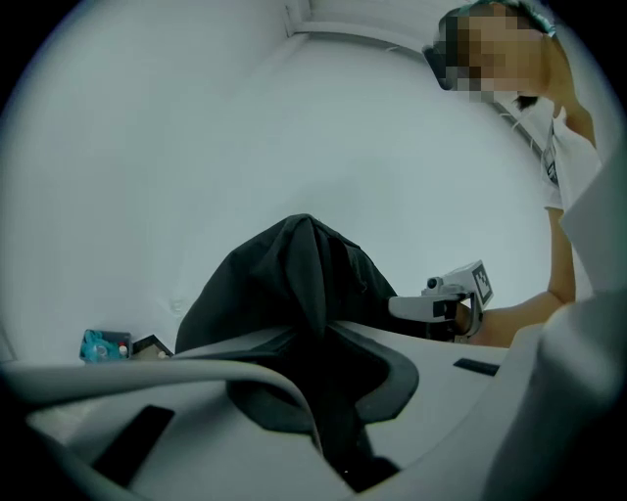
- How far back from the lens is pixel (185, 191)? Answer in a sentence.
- Pixel (185, 191) is at a depth of 57 cm.
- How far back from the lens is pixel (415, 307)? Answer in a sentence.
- Pixel (415, 307) is at a depth of 14 cm.
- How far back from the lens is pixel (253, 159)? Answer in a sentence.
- Pixel (253, 159) is at a depth of 64 cm.
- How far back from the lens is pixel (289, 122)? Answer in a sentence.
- Pixel (289, 122) is at a depth of 63 cm.
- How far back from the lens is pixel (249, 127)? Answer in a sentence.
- Pixel (249, 127) is at a depth of 63 cm.
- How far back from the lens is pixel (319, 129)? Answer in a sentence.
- Pixel (319, 129) is at a depth of 62 cm.
